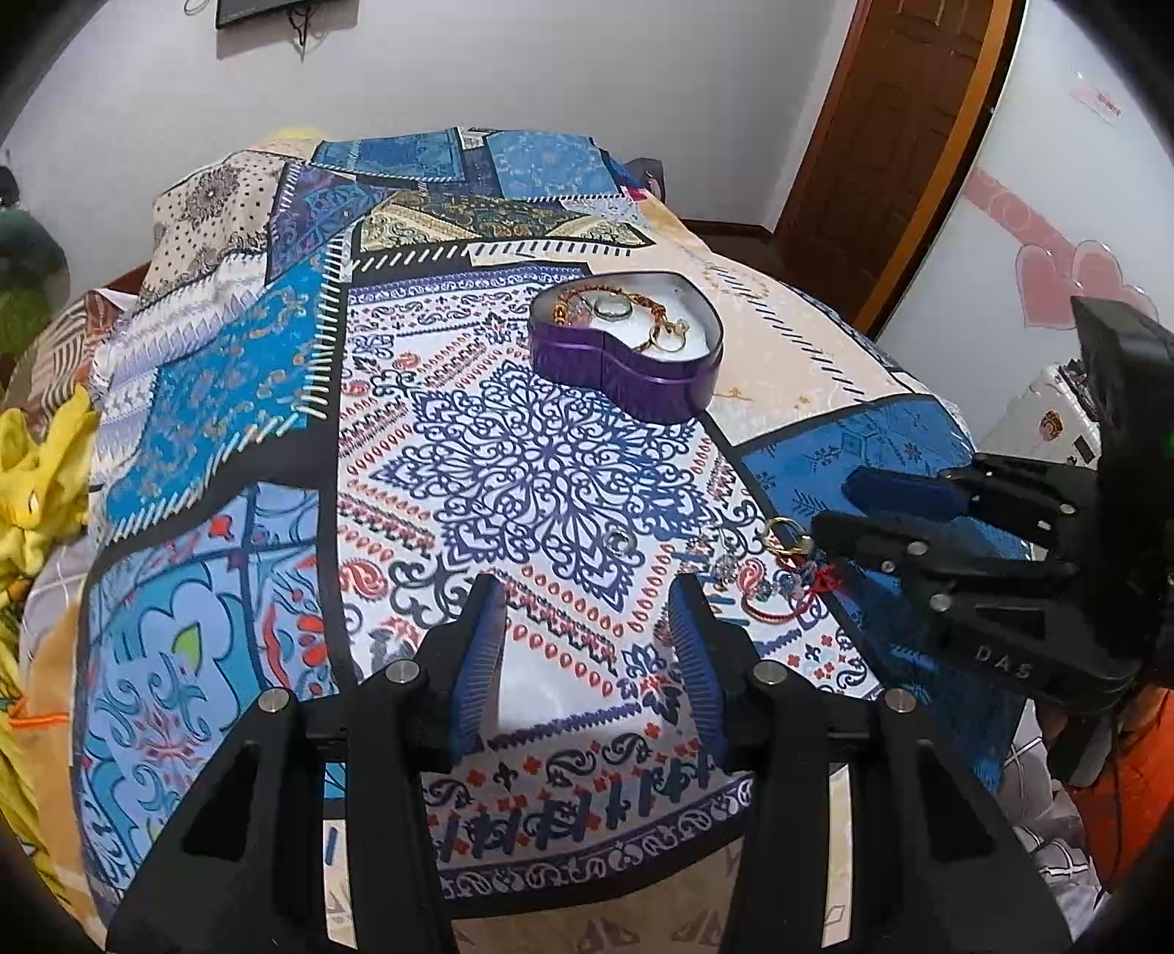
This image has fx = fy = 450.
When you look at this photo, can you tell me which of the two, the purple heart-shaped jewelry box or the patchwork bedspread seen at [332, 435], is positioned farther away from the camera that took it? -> the purple heart-shaped jewelry box
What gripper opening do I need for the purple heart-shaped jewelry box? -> about 93 mm
